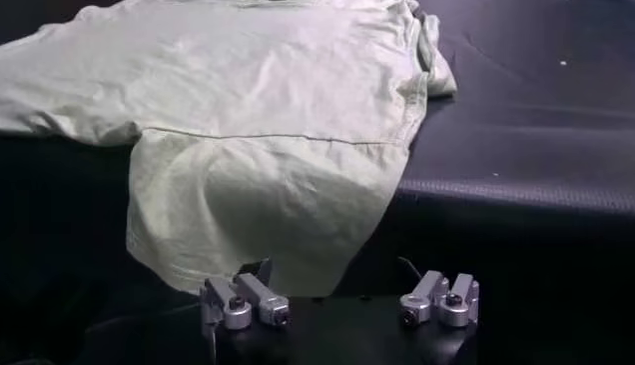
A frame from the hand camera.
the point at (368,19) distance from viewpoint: 463 millimeters
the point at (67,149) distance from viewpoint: 273 millimeters
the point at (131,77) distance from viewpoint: 353 millimeters
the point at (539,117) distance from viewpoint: 263 millimeters
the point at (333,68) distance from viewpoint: 344 millimeters
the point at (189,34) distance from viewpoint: 456 millimeters
